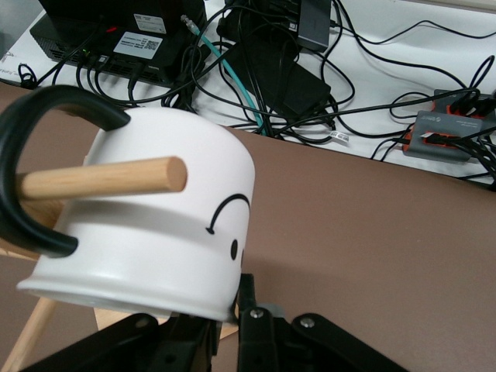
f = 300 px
The length of the wooden peg at (101, 180) is about five centimetres.
